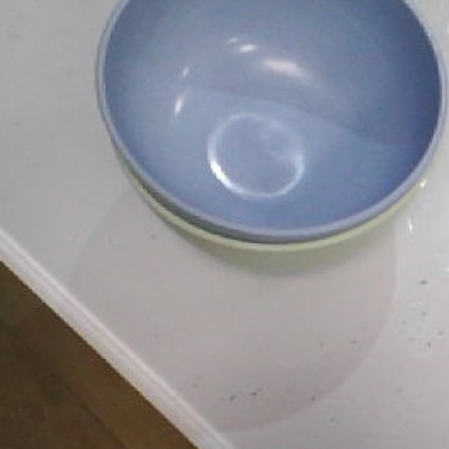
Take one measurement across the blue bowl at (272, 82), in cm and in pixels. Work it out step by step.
Physical size: about 13.3 cm
Opposite edges: (99, 90), (443, 90)
Size in pixels = 443 - 99 = 344 px
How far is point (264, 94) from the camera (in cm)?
37.9
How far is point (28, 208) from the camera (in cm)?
38.1
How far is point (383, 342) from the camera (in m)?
0.357
